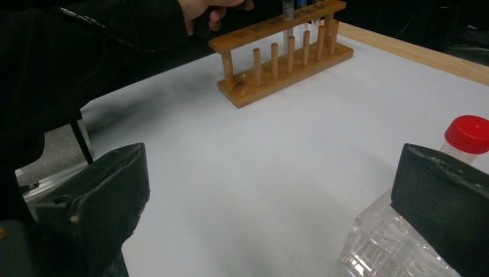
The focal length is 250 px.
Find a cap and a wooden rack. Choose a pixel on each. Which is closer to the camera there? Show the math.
Cap: at (467, 130), depth ≈ 13.4 cm
Wooden rack: at (245, 87), depth ≈ 39.0 cm
Compare the depths: 13.4 < 39.0
Closer: cap
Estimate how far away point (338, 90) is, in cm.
38.2
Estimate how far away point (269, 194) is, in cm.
26.5
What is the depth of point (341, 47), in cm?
44.5
